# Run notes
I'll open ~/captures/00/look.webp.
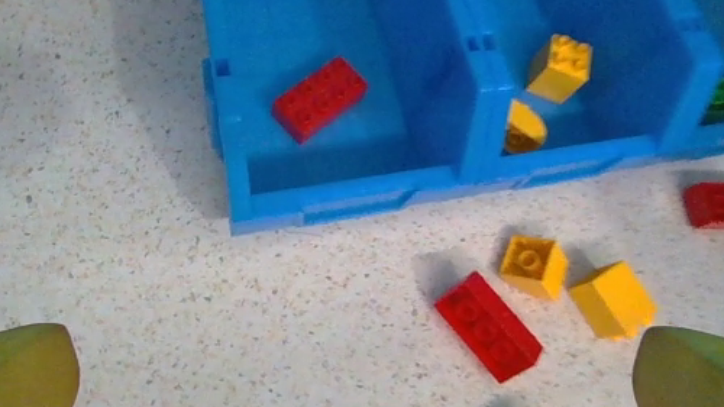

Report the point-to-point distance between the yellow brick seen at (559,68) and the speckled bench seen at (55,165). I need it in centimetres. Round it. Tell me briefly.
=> They're about 36 centimeters apart.
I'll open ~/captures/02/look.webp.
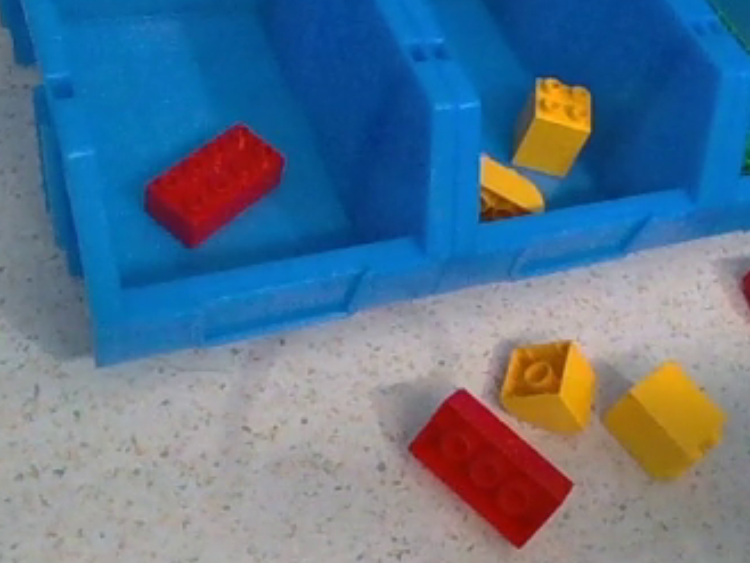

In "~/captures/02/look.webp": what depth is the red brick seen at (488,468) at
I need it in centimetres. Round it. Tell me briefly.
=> 37 centimeters, roughly.
